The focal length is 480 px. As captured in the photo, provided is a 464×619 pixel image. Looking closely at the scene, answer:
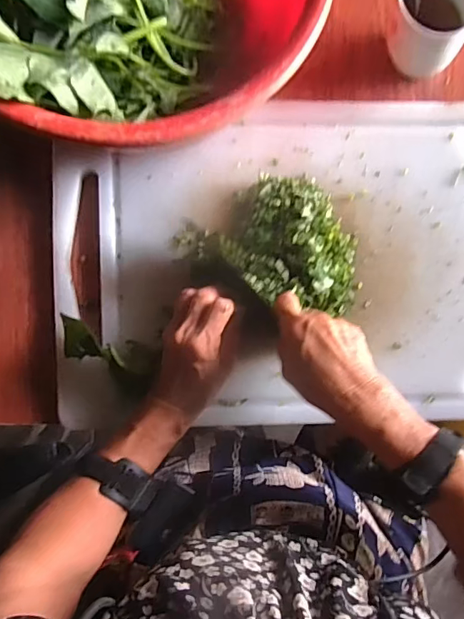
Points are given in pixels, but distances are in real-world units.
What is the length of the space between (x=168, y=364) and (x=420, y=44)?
15.51 inches

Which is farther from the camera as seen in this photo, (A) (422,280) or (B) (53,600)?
(A) (422,280)

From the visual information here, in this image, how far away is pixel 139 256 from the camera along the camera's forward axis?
53.5 centimetres

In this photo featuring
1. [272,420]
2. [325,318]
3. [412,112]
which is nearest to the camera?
[325,318]

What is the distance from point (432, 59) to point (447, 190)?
0.395ft

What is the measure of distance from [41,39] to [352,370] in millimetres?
371

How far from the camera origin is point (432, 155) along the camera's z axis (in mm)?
537

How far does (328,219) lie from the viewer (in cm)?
51.8

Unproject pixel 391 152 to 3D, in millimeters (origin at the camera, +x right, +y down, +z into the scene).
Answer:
(174, -160, 543)

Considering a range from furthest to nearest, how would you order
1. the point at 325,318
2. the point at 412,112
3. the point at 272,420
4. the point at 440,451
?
1. the point at 412,112
2. the point at 272,420
3. the point at 325,318
4. the point at 440,451

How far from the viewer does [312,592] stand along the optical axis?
30.1 cm

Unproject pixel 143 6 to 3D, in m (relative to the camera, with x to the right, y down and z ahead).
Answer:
(-0.067, -0.243, 0.480)

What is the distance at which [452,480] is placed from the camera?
33.8 centimetres

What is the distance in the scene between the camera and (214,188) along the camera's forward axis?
542 millimetres

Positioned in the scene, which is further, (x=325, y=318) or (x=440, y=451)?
(x=325, y=318)

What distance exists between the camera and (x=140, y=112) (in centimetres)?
48.0

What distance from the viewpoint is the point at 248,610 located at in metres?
0.25

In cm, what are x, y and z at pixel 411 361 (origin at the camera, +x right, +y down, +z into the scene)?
(19.4, 5.8, 49.9)

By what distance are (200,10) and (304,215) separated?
7.50 inches

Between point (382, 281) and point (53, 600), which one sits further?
point (382, 281)

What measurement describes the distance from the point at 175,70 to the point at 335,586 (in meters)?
0.46

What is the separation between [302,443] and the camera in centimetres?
58.0

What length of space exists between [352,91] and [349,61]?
0.03 metres
